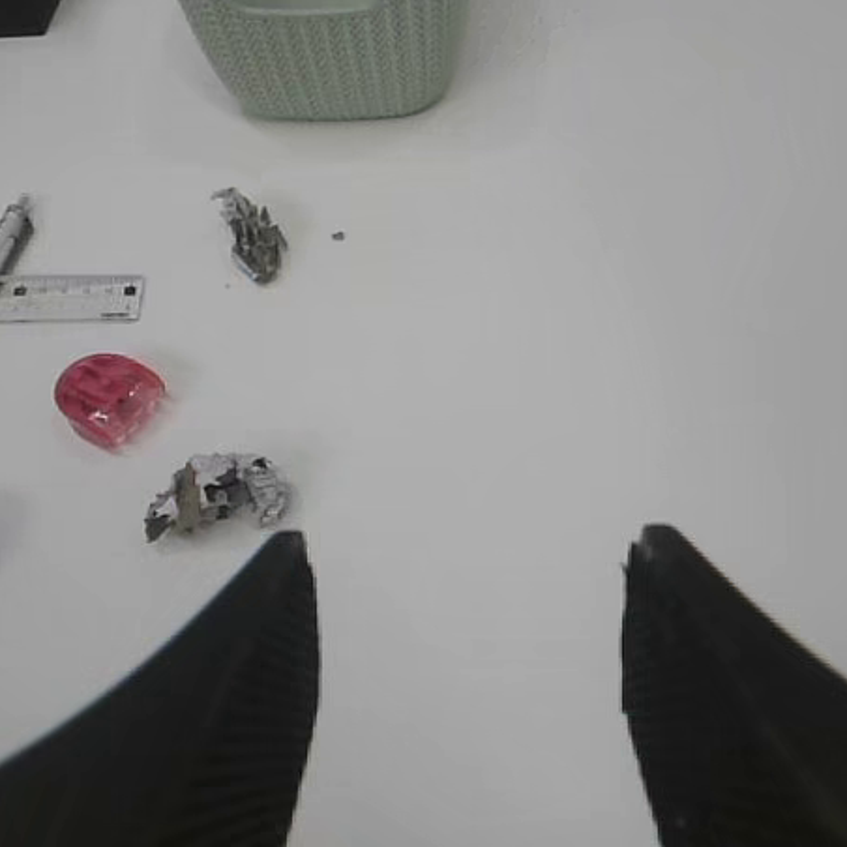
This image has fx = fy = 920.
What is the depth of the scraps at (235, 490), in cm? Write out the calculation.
Physical size ~ 5.2 cm
Opposite edges: (151, 502), (286, 484)
Size in the image = sqrt((286 - 151)**2 + (502 - 484)**2) = 136 px
Depth = focal length * physical size / size in the image = 920 * 5.2 / 136 = 35.2 cm
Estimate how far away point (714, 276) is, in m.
0.438
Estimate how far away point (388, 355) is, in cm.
41.9
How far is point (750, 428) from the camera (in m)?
0.387
